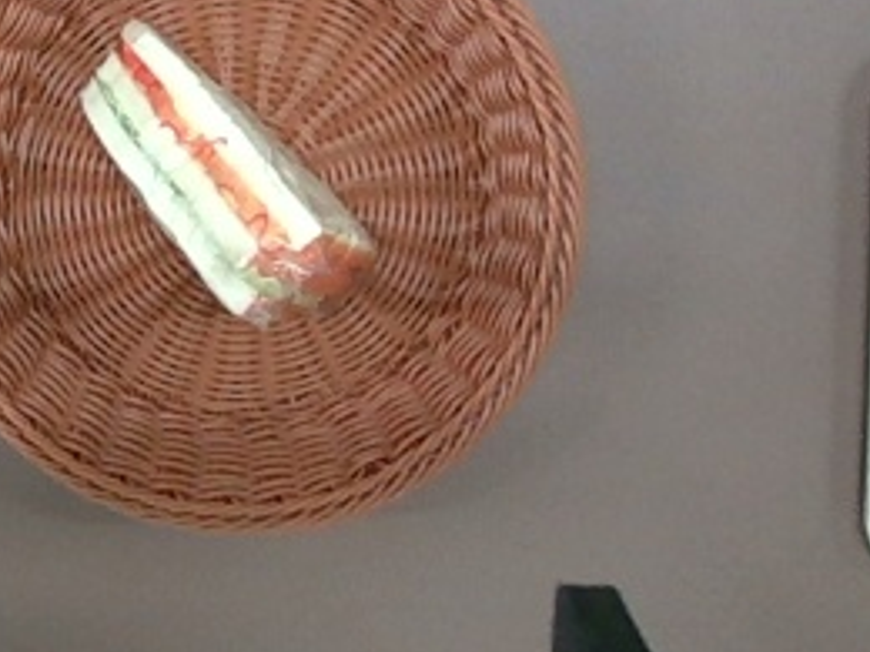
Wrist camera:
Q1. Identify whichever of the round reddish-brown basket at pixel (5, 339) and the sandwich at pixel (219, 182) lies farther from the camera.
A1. The round reddish-brown basket

